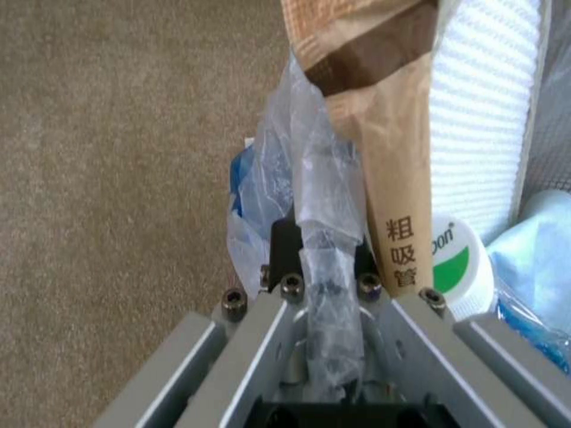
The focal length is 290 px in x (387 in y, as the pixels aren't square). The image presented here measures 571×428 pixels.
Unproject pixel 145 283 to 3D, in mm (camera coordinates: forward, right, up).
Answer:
(342, -165, -60)

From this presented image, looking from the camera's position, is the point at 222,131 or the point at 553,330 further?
the point at 222,131

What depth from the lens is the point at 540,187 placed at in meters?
0.172

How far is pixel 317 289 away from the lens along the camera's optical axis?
9.9 cm

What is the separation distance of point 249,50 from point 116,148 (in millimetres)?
235

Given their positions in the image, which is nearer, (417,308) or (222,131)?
(417,308)

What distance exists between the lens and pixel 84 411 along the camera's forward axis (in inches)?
11.61

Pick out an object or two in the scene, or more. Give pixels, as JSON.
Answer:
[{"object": "brown paper sleeve", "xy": [392, 179]}, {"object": "crinkly bag liner", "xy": [324, 238]}, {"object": "white cap", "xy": [461, 264]}]

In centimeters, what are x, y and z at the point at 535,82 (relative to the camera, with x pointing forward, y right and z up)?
(14.9, 13.0, 5.2)

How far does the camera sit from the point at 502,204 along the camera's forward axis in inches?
6.64

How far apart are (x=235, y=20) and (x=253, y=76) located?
0.288 feet

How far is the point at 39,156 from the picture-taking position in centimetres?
34.9

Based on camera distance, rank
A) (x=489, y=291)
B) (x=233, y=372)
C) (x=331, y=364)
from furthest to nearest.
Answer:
(x=489, y=291), (x=331, y=364), (x=233, y=372)

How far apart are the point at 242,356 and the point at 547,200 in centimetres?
18.8

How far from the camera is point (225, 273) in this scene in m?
0.370

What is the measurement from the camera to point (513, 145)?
0.157 m

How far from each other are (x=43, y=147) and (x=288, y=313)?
0.409m

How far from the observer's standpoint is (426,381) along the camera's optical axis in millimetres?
74
